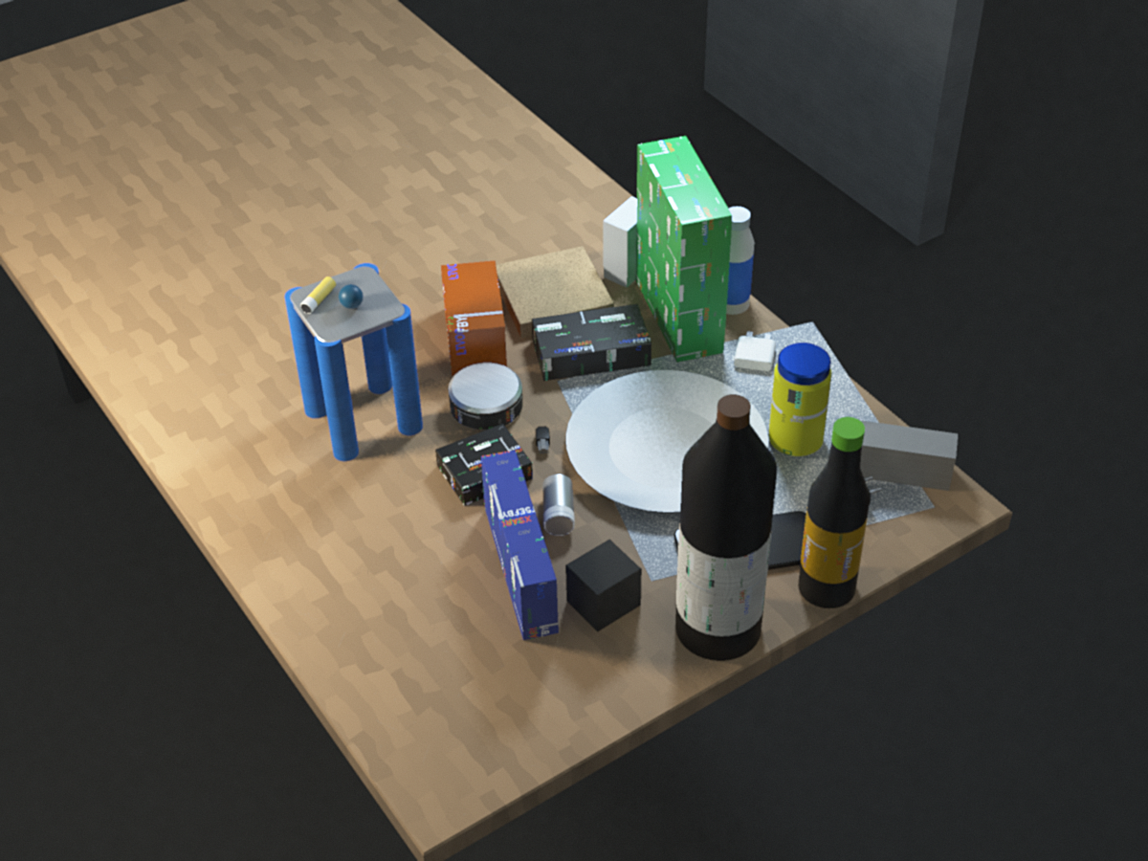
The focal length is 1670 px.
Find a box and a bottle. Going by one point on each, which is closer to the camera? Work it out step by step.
Box: pixel (621, 244), depth ≈ 205.1 cm
Bottle: pixel (835, 521), depth ≈ 162.6 cm
Compare the depths: 162.6 < 205.1
Closer to the camera: bottle
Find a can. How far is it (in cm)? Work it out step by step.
Location: (485, 396)
Edges: (449, 398), (521, 394)
Apparent span = sqrt((521 - 449)^2 + (398 - 394)^2) = 72 px
True span ≈ 8.3 cm
Distance = focal length * true span / apparent span = 1670 * 8.3 / 72 = 192.5 cm
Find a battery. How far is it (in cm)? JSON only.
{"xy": [318, 295], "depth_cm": 179.9}
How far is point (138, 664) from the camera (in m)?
2.78
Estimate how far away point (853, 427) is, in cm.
157.8
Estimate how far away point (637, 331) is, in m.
1.98
